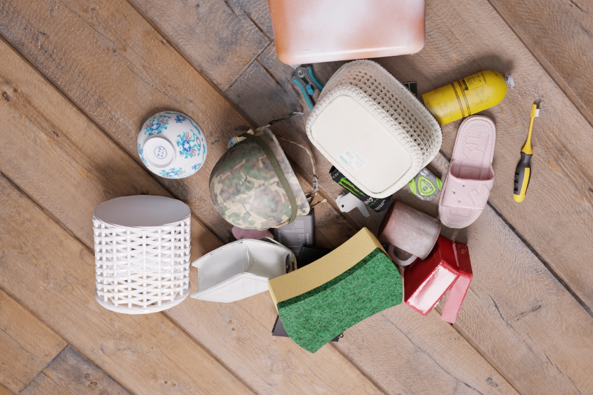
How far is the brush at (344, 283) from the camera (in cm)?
102.2
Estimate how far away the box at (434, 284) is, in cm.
103.1
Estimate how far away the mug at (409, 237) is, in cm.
104.0
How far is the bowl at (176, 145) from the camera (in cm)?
102.6
